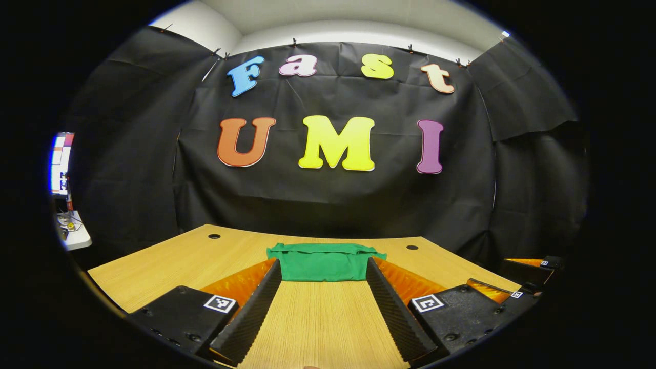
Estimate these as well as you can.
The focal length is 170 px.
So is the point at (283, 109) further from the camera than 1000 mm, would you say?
no
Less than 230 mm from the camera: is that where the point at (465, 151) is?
no
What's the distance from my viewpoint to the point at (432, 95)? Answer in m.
0.580
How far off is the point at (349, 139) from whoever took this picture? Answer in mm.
705
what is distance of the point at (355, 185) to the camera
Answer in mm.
698
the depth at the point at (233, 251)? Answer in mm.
472
